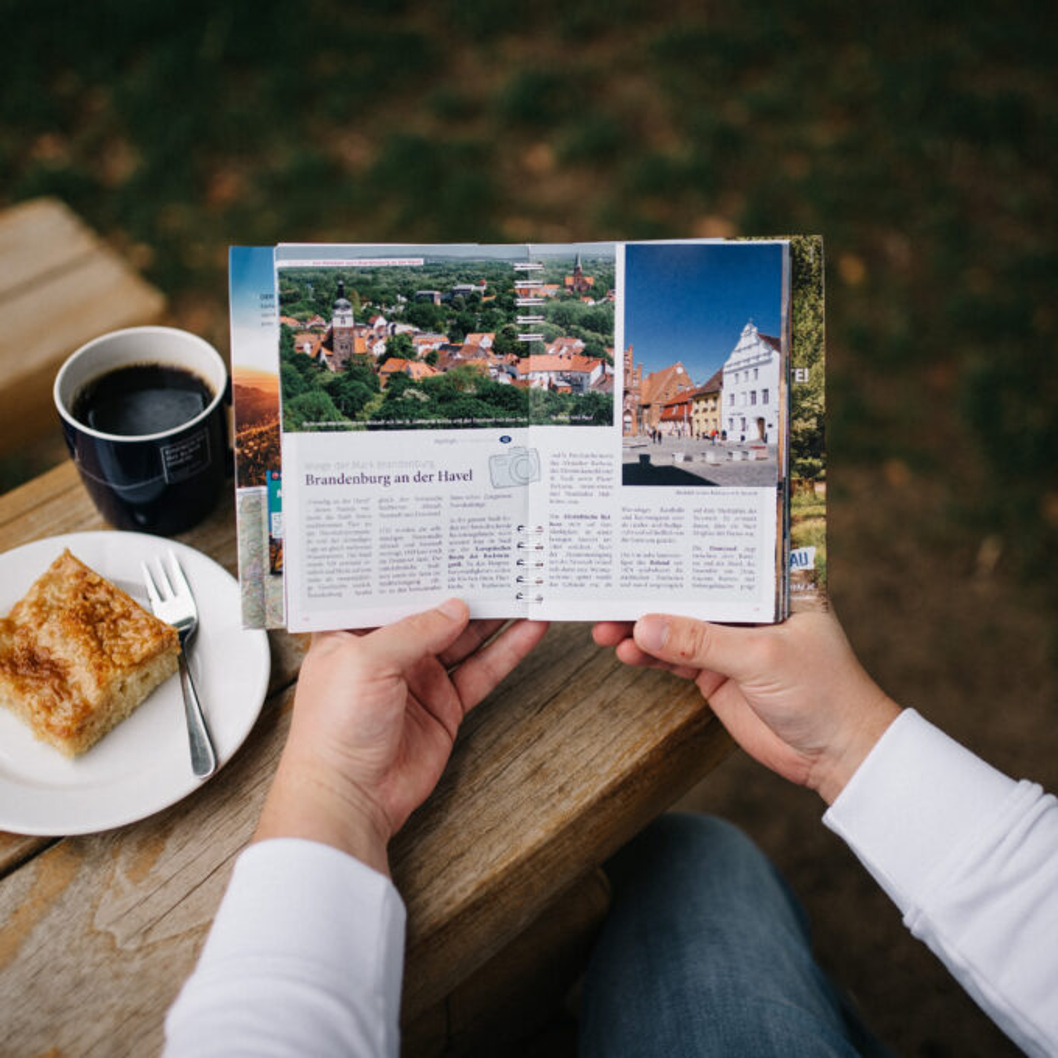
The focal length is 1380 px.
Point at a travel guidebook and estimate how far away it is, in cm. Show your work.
Pixel: (529, 428)
Edge pixels: (235, 437), (819, 428)
Size in the image = sqrt((819 - 235)**2 + (437 - 428)**2) = 584 px
True size ~ 29.6 cm
Depth = focal length * true size / size in the image = 1380 * 29.6 / 584 = 69.9 cm
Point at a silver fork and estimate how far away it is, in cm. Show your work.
Pixel: (185, 626)
Edge pixels: (170, 551), (207, 777)
Size in the image = sqrt((207 - 170)**2 + (777 - 551)**2) = 229 px
True size ~ 12.0 cm
Depth = focal length * true size / size in the image = 1380 * 12.0 / 229 = 72.3 cm
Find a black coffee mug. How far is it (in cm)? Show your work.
Pixel: (161, 456)
Edge pixels: (129, 327), (168, 534)
Size in the image = sqrt((168 - 129)**2 + (534 - 327)**2) = 211 px
True size ~ 11.4 cm
Depth = focal length * true size / size in the image = 1380 * 11.4 / 211 = 74.6 cm
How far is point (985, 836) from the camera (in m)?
0.652
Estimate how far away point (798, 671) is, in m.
0.696
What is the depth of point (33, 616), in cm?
69.8
